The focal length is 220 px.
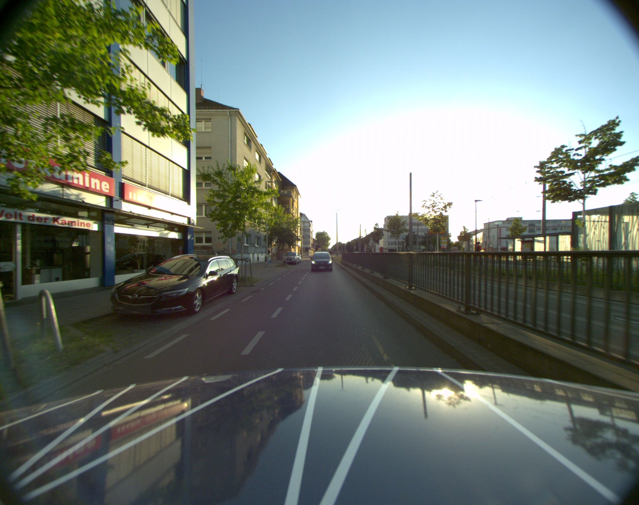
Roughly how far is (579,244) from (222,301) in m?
14.4

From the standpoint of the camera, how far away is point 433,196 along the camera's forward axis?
17983 millimetres

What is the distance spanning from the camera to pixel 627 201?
57.4 ft

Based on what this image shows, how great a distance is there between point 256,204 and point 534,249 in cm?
2890

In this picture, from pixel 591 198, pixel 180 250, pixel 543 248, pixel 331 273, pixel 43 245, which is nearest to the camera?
pixel 591 198

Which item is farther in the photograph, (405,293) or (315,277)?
(315,277)

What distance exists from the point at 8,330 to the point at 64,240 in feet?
29.7

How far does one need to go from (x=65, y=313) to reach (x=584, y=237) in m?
16.0

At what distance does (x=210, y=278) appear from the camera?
21.3ft

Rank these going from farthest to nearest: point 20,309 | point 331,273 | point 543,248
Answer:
point 543,248 > point 331,273 > point 20,309

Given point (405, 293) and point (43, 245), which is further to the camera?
point (43, 245)

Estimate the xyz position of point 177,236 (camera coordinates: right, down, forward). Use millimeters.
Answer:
(-8521, -1119, 13376)

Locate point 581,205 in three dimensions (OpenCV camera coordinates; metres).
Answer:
(9.25, -1.75, 7.96)

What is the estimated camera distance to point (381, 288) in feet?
27.9

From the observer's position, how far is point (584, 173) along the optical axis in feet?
25.7

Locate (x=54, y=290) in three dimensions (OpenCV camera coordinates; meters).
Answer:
(-8.65, 1.15, 7.28)

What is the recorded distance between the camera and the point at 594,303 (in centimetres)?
618

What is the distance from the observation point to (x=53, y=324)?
16.4ft

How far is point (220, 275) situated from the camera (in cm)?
765

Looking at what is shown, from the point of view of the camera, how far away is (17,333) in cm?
440

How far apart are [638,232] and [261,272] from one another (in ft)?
61.0

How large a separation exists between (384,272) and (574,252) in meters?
6.65

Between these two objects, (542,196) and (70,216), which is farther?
(70,216)
